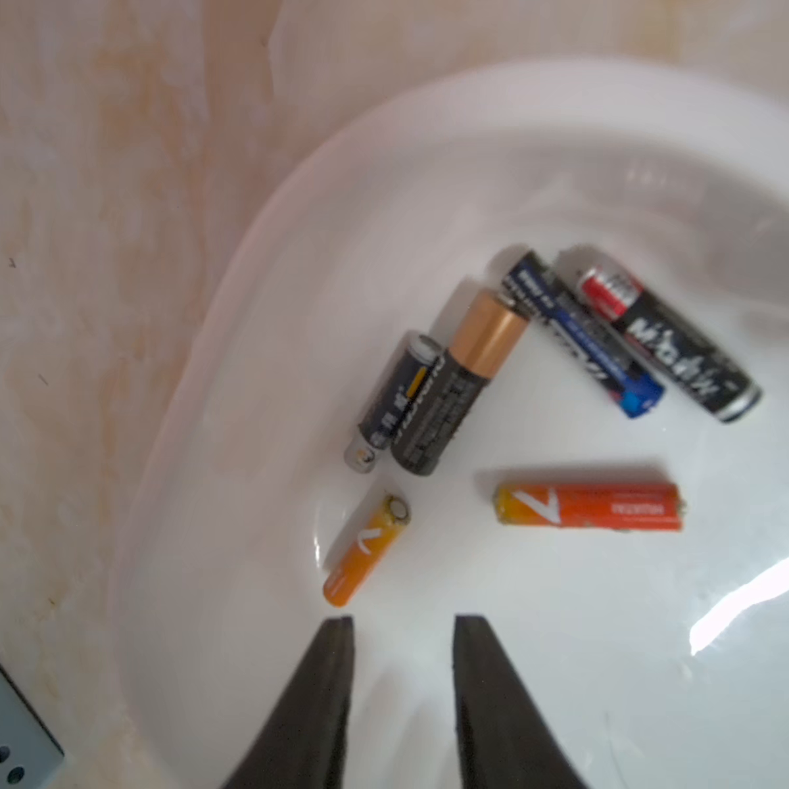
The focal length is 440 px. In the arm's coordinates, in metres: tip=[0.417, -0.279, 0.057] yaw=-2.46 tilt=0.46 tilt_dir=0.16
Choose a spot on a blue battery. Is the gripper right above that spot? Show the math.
Blue battery: pixel (548, 300)
Where the gripper would land: (448, 540)
Gap right in the image ≈ 0.024 m
Gap up in the image ≈ 0.066 m
Image right, in the arm's axes = (cos(yaw), sin(yaw)) = (cos(-2.46), sin(-2.46)) = (-0.777, -0.630)
Image up, in the arm's axes = (-sin(yaw), cos(yaw)) = (0.630, -0.777)
Move = gap right * image right + gap up * image up = 0.024 * (-0.777, -0.630) + 0.066 * (0.630, -0.777) = (0.023, -0.066) m
Goal = tip + move = (0.417, -0.279) + (0.023, -0.066) = (0.440, -0.345) m
Length of the move = sqrt(0.023^2 + (-0.066)^2) = 0.070 m
Lined up (within 0.02 m)? 0.070 >= 0.02, so no
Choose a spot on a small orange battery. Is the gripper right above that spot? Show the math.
Small orange battery: pixel (644, 507)
Where the gripper would land: (448, 540)
Gap right in the image ≈ 0.048 m
Gap up in the image ≈ 0.023 m
Image right, in the arm's axes = (cos(yaw), sin(yaw)) = (cos(-2.46), sin(-2.46)) = (-0.777, -0.630)
Image up, in the arm's axes = (-sin(yaw), cos(yaw)) = (0.630, -0.777)
Move = gap right * image right + gap up * image up = 0.048 * (-0.777, -0.630) + 0.023 * (0.630, -0.777) = (-0.023, -0.048) m
Goal = tip + move = (0.417, -0.279) + (-0.023, -0.048) = (0.394, -0.327) m
Length of the move = sqrt((-0.023)^2 + (-0.048)^2) = 0.053 m
Lined up (within 0.02 m)? 0.053 >= 0.02, so no
